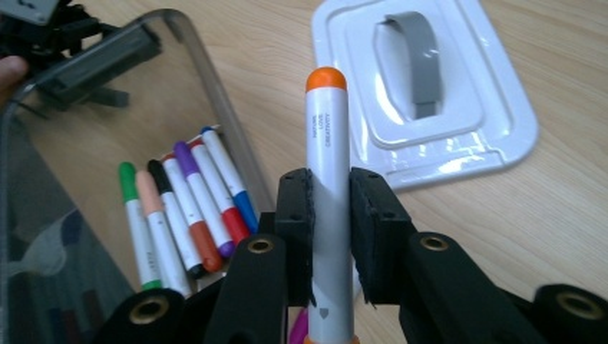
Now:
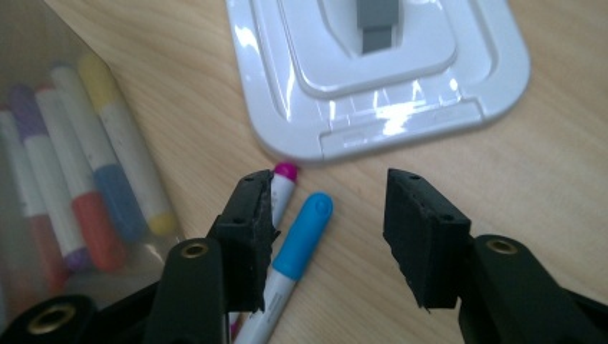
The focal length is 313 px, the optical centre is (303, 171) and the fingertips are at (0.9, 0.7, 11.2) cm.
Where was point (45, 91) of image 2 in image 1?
[198, 146]
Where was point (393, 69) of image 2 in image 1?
[438, 129]
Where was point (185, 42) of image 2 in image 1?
[291, 108]
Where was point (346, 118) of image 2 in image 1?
[404, 162]
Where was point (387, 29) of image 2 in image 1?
[433, 103]
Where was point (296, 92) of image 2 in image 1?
[369, 144]
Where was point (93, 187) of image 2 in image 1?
[234, 205]
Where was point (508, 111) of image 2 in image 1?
[523, 159]
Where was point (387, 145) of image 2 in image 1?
[433, 181]
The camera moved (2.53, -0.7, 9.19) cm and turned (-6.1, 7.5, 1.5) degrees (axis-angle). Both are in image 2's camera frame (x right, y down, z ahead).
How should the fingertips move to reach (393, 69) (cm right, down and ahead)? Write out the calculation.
Match in image 1: (438, 129)
Lens distortion: small
With the camera's turn undone = (438, 129) rotated by (6.1, -7.5, -1.5) degrees = (392, 94)
Disparity in y = 94 - 69 = 25 px
Pixels from centre = 94 - 171 = -77 px
Depth = (focal length * move down - pixels from centre * move ahead) / disparity = (313 * (-0.7) - (-77) * 9.19) / 25 = (-219.1 - (-707.63)) / 25 = 488.53 / 25 = 19.5 cm
Right of the camera = (x - centre x) * depth / focal length = (393 - 303) * 19.5 / 313 = 5.6 cm
Down from the camera = (y - centre y) * depth / focal length = (69 - 171) * 19.5 / 313 = -6.4 cm
From the fingertips = (right, down, depth) - fingertips = (5.6, -6.4, 19.5) - (0.9, 0.7, 11.2) = (4.7, -7.1, 8.3) cm
Is that point where the fingertips would close? no
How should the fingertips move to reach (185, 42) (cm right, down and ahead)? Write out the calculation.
Match in image 1: (291, 108)
Lens distortion: small
With the camera's turn undone = (291, 108) rotated by (6.1, -7.5, -1.5) degrees = (246, 72)
Disparity in x = 246 - 185 = 61 px
Pixels from centre = 246 - 303 = -57 px
Depth = (focal length * move right - pixels from centre * move ahead) / disparity = (313 * 2.53 - (-57) * 9.19) / 61 = (791.89 - (-523.83)) / 61 = 1315.72 / 61 = 21.6 cm
Right of the camera = (x - centre x) * depth / focal length = (185 - 303) * 21.6 / 313 = -8.1 cm
Down from the camera = (y - centre y) * depth / focal length = (42 - 171) * 21.6 / 313 = -8.9 cm
From the fingertips = (right, down, depth) - fingertips = (-8.1, -8.9, 21.6) - (0.9, 0.7, 11.2) = (-9.0, -9.6, 10.4) cm
Is that point where the fingertips would close? no
